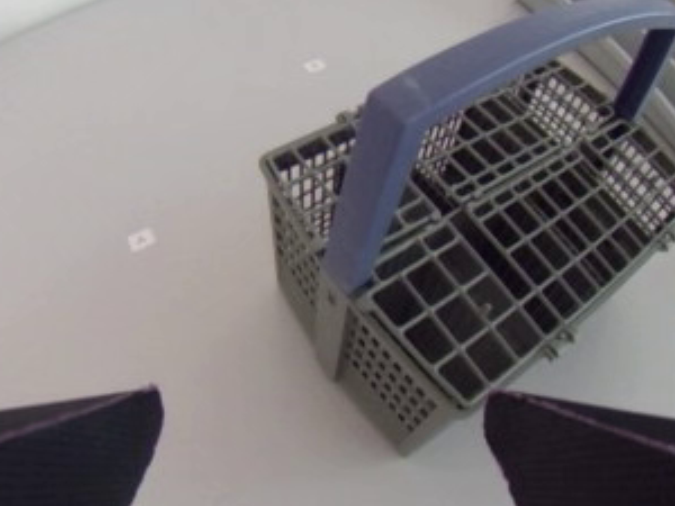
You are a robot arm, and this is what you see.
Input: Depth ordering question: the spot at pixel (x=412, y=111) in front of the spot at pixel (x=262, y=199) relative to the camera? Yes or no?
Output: yes
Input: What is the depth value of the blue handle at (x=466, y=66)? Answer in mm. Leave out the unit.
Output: 139
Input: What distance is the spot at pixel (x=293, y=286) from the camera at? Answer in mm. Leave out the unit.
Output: 292
